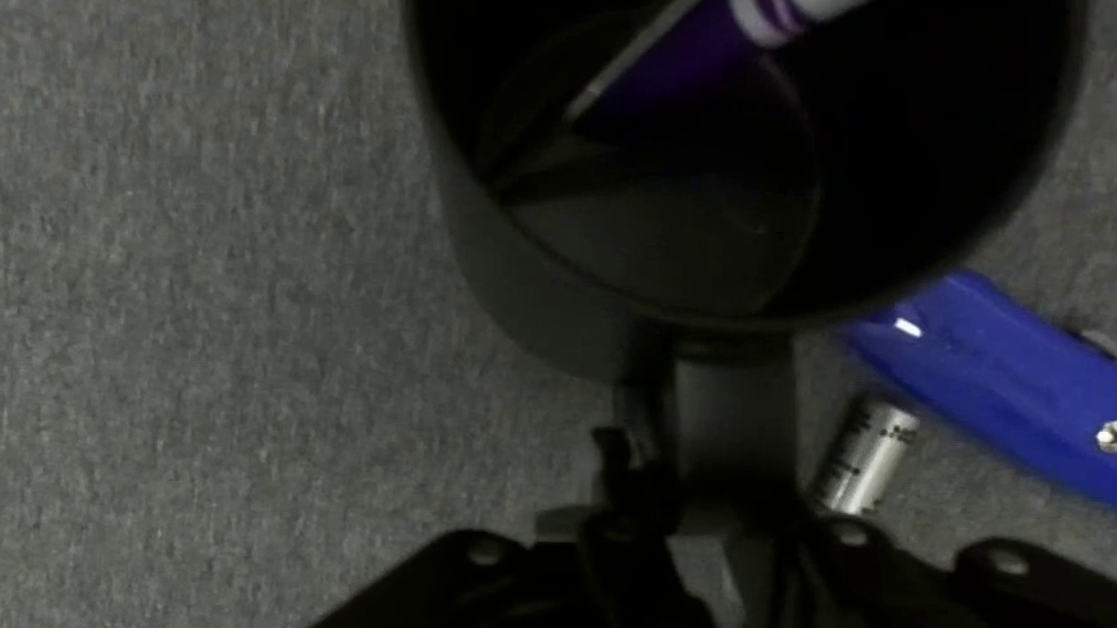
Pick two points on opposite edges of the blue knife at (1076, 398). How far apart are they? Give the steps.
Physical span: about 3.2 cm
Endpoints: (1034, 470), (1104, 353)
Apparent span = sqrt((1104 - 1034)^2 + (470 - 353)^2) = 136 px
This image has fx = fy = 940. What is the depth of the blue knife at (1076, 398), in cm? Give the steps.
Depth = focal length * physical span / apparent span = 940 * 3.2 / 136 = 22.1 cm
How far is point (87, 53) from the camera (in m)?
0.215
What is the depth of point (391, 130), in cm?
22.1
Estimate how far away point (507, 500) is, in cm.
24.8
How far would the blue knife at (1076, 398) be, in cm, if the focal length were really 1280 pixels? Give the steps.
Depth = focal length * physical span / apparent span = 1280 * 3.2 / 136 = 30.1 cm
